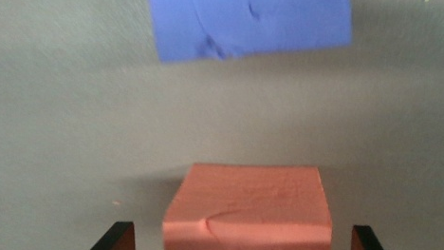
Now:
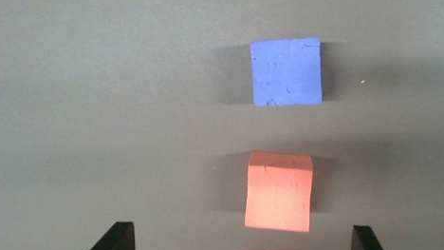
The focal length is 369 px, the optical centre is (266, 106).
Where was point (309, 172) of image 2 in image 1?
[324, 225]
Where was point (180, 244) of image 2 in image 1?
out of view
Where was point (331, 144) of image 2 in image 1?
[361, 141]
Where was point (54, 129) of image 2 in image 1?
out of view
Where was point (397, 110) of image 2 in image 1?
out of view
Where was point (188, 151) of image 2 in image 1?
[57, 174]
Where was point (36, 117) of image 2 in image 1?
out of view
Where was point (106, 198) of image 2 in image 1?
out of view
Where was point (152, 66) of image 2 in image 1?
out of view
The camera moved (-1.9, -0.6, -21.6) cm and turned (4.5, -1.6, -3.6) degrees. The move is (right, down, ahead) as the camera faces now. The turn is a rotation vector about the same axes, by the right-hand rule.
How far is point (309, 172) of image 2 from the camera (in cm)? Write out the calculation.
Same point in image 1: (324, 225)
Lens distortion: small
Corrected for the turn = (324, 225) rotated by (-4.5, 1.6, 3.6) degrees = (328, 262)
Parallax in y = 262 - 172 = 90 px
Pixels from centre = 262 - 106 = 156 px
Depth = (focal length · move down - pixels from centre · move ahead) / parallax = (369 · (-0.6) - 156 · (-21.6)) / 90 = (-221.4 - (-3369.6)) / 90 = 3148.2 / 90 = 35.0 cm
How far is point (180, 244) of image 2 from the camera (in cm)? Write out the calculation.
Same point in image 1: out of view, so can't triangulate
Estimated depth ≈ 41.9 cm
